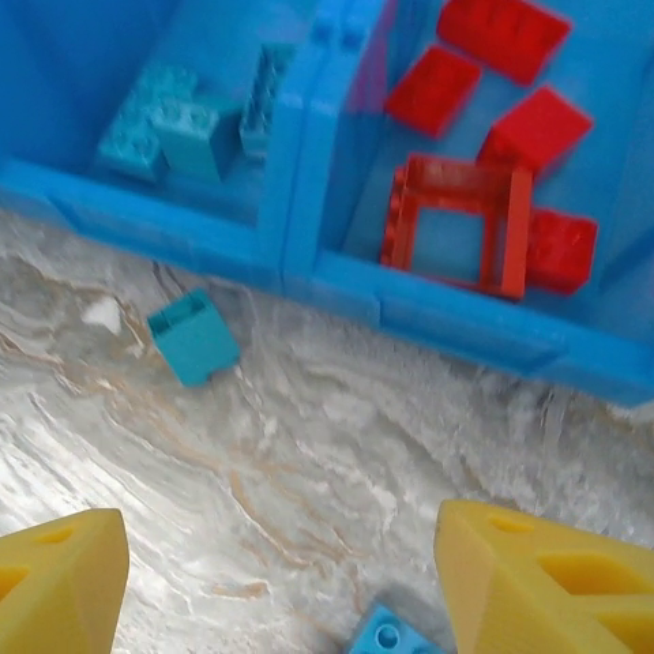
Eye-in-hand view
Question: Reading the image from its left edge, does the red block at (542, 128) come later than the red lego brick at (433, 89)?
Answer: yes

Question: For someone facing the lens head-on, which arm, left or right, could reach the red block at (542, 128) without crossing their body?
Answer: left

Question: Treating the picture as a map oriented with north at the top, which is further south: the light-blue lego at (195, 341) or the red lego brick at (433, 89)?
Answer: the light-blue lego

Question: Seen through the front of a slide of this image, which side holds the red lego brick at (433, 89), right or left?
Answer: right

